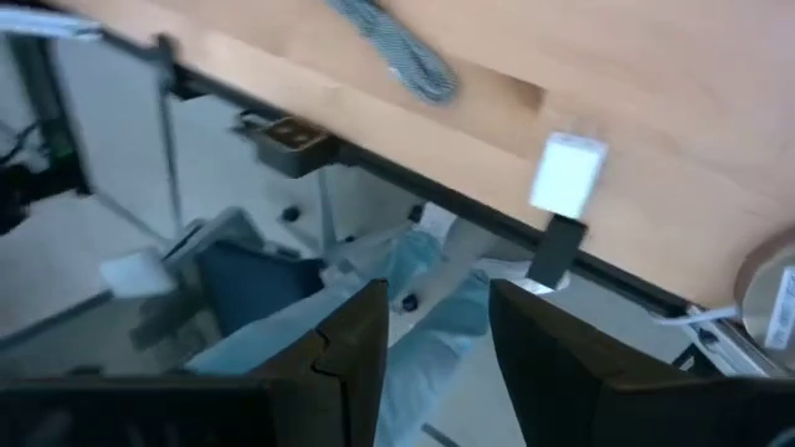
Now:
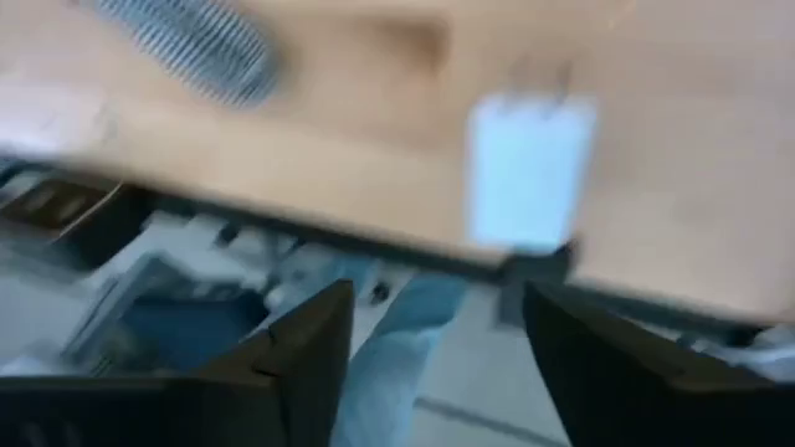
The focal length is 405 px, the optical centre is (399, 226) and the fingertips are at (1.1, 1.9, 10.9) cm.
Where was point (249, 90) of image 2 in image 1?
[434, 100]
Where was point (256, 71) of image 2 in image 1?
[447, 92]
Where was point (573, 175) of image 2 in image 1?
[590, 180]
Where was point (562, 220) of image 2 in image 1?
[579, 209]
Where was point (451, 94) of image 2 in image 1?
[538, 127]
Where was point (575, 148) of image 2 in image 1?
[594, 166]
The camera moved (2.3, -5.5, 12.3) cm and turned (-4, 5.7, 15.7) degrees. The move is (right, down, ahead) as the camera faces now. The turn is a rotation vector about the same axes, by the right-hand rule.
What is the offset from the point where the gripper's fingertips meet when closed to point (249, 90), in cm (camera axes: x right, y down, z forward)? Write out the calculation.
In image 1: (434, 100)
Lens distortion: small
With the camera's turn undone = (434, 100) rotated by (4, -5.7, -15.7) degrees = (354, 69)
Parallax in x = 354 − 249 = 105 px
Pixels from centre = 354 − 399 = -45 px
Depth = (focal length × move right − pixels from centre × move ahead) / parallax = (405 × 2.3 − (-45) × 12.3) / 105 = (931.5 − (-553.5)) / 105 = 1485 / 105 = 14.1 cm
Right of the camera = (x − centre x) × depth / focal length = (249 − 399) × 14.1 / 405 = -5.2 cm
Down from the camera = (y − centre y) × depth / focal length = (90 − 226) × 14.1 / 405 = -4.7 cm
Offset = (right, down, depth) − fingertips = (-5.2, -4.7, 14.1) − (1.1, 1.9, 10.9) = (-6.3, -6.6, 3.2) cm
Would closing now pinch that exact spot? no
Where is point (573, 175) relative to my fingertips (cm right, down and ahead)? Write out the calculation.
In image 1: (590, 180)
Lens distortion: small
With the camera's turn undone = (590, 180) rotated by (4, -5.7, -15.7) degrees = (523, 110)
Parallax in y = 110 − 175 = -65 px
Pixels from centre = 110 − 226 = -116 px
Depth = (focal length × move down − pixels from centre × move ahead) / parallax = (405 × (-5.5) − (-116) × 12.3) / (-65) = (-2227.5 − (-1426.8)) / (-65) = -800.7 / (-65) = 12.3 cm
Right of the camera = (x − centre x) × depth / focal length = (573 − 399) × 12.3 / 405 = 5.3 cm
Down from the camera = (y − centre y) × depth / focal length = (175 − 226) × 12.3 / 405 = -1.5 cm
Offset = (right, down, depth) − fingertips = (5.3, -1.5, 12.3) − (1.1, 1.9, 10.9) = (4.2, -3.4, 1.4) cm
Would closing now pinch that exact spot? no
